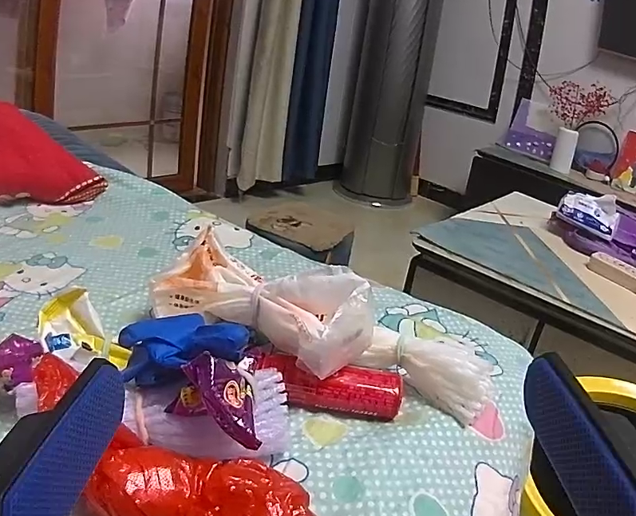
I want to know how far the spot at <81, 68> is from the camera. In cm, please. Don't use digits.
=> one hundred seventy-two centimetres
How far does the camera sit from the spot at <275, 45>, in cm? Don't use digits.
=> two hundred two centimetres
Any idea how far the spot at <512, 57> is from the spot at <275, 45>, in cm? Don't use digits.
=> one hundred twenty-two centimetres
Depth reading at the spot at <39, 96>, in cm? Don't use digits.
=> one hundred fifty-eight centimetres
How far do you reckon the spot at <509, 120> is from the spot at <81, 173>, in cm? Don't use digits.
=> two hundred twenty-nine centimetres
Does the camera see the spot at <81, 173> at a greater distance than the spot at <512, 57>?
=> no
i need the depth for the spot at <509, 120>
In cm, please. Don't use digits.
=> two hundred thirty-four centimetres
